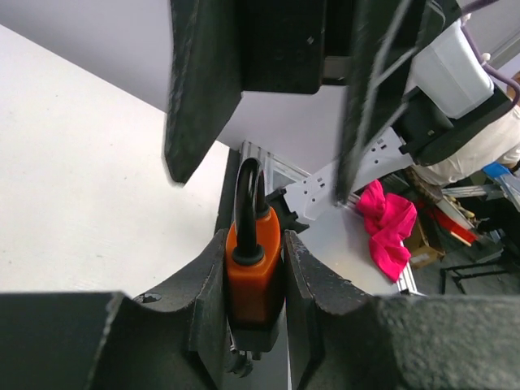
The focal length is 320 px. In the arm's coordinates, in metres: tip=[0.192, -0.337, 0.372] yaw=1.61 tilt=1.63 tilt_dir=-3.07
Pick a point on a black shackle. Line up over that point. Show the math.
Black shackle: at (252, 206)
Spot straight below the gripper: (87, 388)
Gap right in the image: about -0.025 m (as if seen from straight overhead; perspective puts the point's pixel right of the landing spot)
Gap up in the image: about -0.018 m (as if seen from straight overhead; perspective puts the point's pixel above the landing spot)
Image right, in the arm's axes = (cos(yaw), sin(yaw)) = (cos(1.61), sin(1.61)) = (-0.039, 0.999)
Image up, in the arm's axes = (-sin(yaw), cos(yaw)) = (-0.999, -0.039)
Move = gap right * image right + gap up * image up = -0.025 * (-0.039, 0.999) + (-0.018) * (-0.999, -0.039) = (0.019, -0.024) m
Goal = tip + move = (0.192, -0.337) + (0.019, -0.024) = (0.211, -0.361) m
Length of the move = sqrt(0.019^2 + (-0.024)^2) = 0.031 m
Lined up before moving (within 0.02 m)? 0.031 >= 0.02, so no
